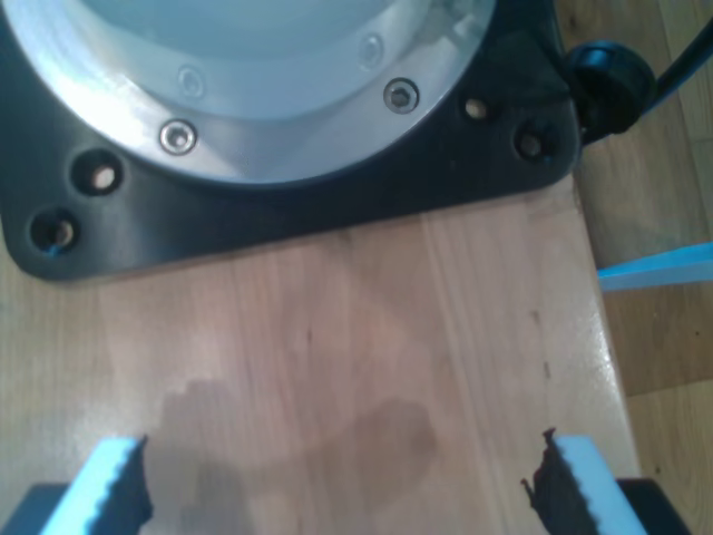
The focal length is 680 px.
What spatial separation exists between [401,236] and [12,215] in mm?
97

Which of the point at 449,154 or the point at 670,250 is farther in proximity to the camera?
the point at 670,250

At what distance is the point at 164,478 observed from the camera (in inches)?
6.76

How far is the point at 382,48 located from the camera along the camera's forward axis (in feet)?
0.365

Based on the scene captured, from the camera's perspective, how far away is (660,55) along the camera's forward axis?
989mm

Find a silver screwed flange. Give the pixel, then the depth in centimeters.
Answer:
[257, 100], 12.1 centimeters

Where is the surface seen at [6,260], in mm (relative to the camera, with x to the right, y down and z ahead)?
(-88, -3, 172)

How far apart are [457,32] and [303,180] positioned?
4.6 centimetres

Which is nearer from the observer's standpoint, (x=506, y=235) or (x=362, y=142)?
(x=362, y=142)

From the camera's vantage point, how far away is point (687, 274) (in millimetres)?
466

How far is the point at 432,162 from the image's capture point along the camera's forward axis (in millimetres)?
162

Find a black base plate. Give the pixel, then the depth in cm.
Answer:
[280,223], 17.3 cm

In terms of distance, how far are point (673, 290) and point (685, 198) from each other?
0.450 ft

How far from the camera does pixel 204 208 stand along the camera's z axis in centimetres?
17.1

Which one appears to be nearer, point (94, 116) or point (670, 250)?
point (94, 116)

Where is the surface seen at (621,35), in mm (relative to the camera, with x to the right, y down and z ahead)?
(378, -341, 986)

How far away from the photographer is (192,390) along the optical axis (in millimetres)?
173

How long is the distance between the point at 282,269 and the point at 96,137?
0.054 meters

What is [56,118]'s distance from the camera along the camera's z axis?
0.550ft
